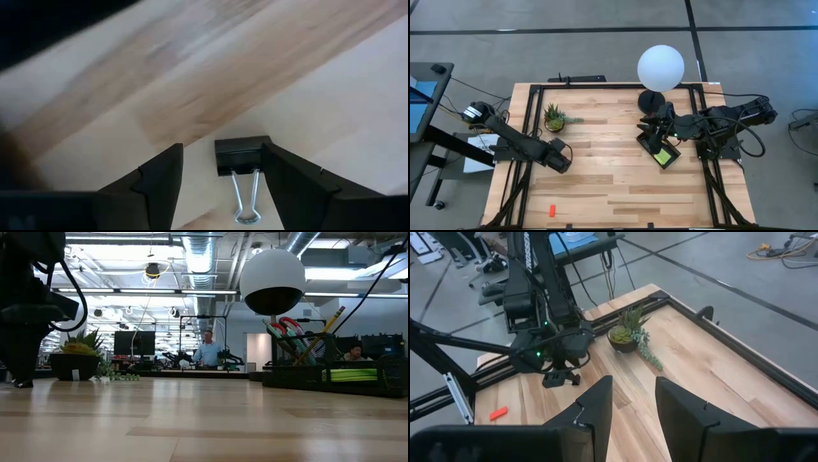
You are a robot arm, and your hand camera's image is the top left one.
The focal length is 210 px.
(1) What left/right and up/down correction puts the small black binder clip seen at 242,159 dead ahead of the jaws in centimetres? Number only. Positive means right and down.
Solution: [1.0, 0.3]
